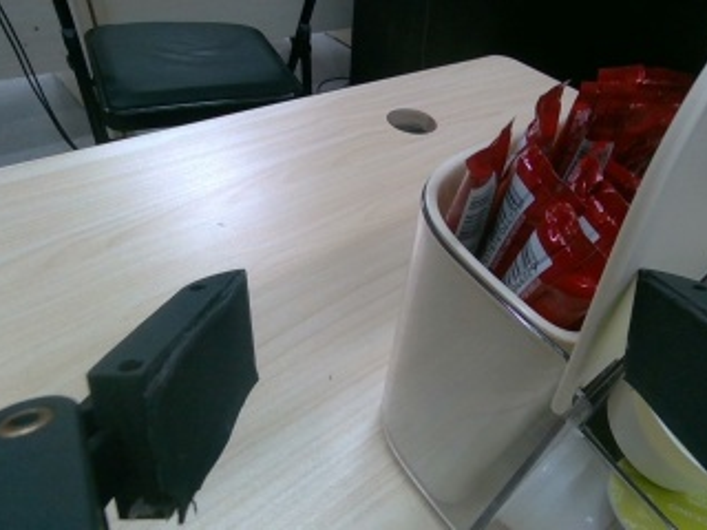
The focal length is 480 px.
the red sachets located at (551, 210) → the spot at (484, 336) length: 40mm.
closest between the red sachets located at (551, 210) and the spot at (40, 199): The red sachets located at (551, 210).
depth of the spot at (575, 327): 117mm.
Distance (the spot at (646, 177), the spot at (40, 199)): 368mm.
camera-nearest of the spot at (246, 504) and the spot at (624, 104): The spot at (624, 104).
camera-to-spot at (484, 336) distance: 134mm.
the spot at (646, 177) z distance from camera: 73mm.
